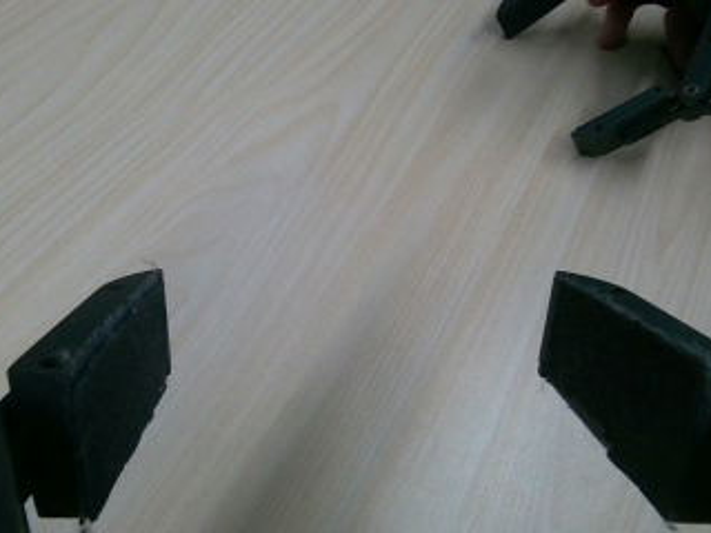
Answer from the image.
please estimate depth for the spot at pixel (96, 72) Answer: 23.3 centimetres
Compute the depth of the spot at pixel (692, 345) in camera coordinates. Answer: 7.1 centimetres
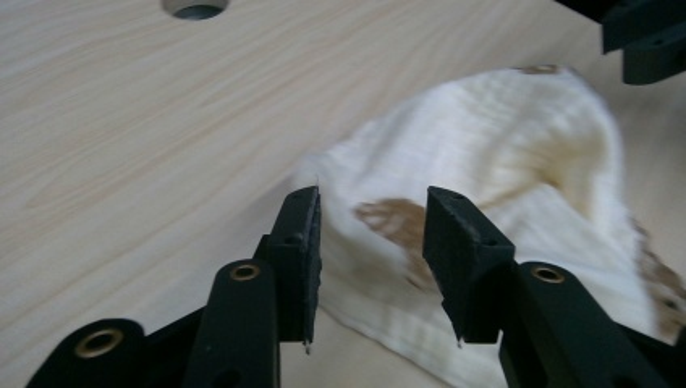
please estimate depth for the spot at pixel (372, 159) Answer: 18.4 centimetres
Compute the depth of the spot at pixel (191, 86) in camera coordinates. Answer: 21.9 centimetres
